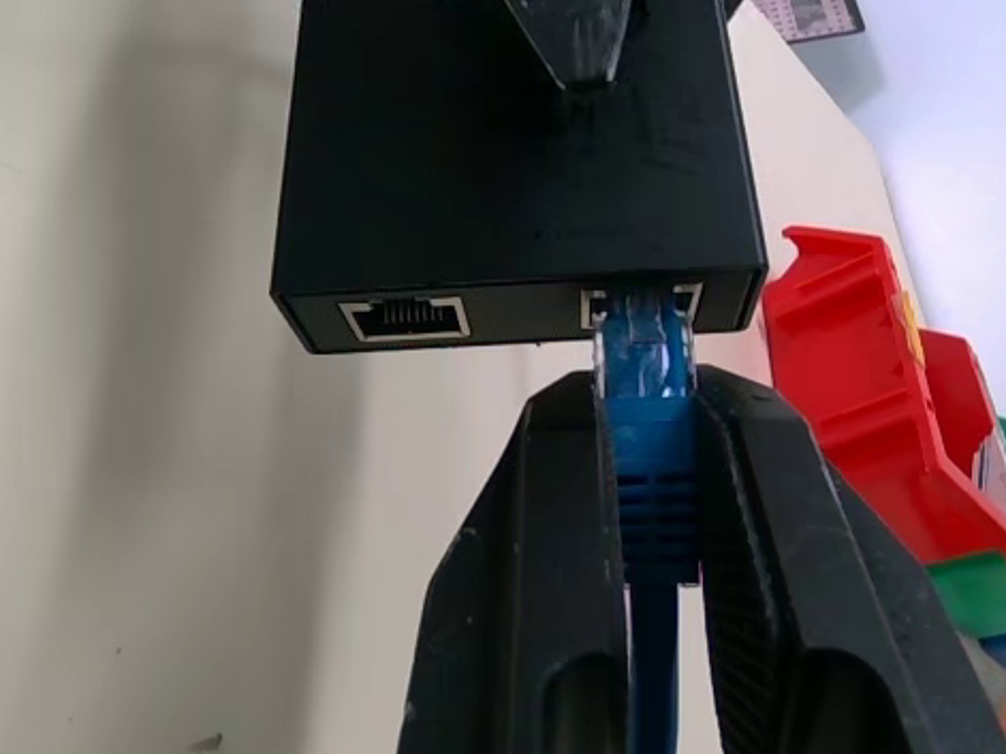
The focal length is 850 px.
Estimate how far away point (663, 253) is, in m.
0.108
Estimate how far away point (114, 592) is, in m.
0.165
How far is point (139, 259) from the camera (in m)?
0.199
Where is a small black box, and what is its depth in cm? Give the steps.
Position in the image: (466, 201)
Opposite edges: (285, 175), (745, 151)
Span in pixels = sqrt((745 - 285)^2 + (175 - 151)^2) = 461 px
Physical span: about 6.2 cm
Distance = focal length * physical span / span in pixels = 850 * 6.2 / 461 = 11.4 cm
